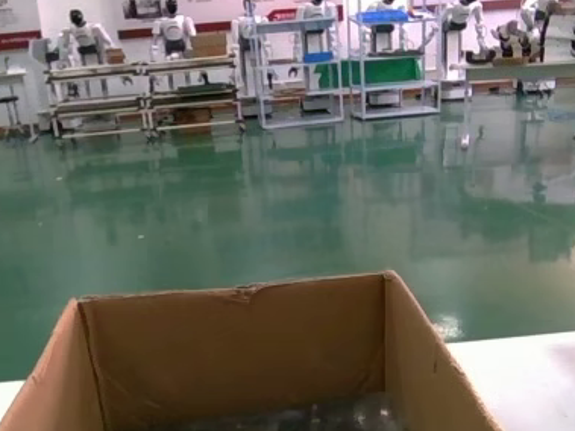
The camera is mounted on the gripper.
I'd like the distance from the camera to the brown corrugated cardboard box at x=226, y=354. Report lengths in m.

0.451 m

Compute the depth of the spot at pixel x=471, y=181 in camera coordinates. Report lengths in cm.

418.3 cm

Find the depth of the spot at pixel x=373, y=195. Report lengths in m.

4.053 m

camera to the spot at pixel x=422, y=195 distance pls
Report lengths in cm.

398.1 cm

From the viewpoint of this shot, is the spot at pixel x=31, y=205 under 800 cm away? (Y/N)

Y

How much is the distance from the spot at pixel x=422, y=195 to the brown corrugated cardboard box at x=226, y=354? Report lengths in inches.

144.0 in

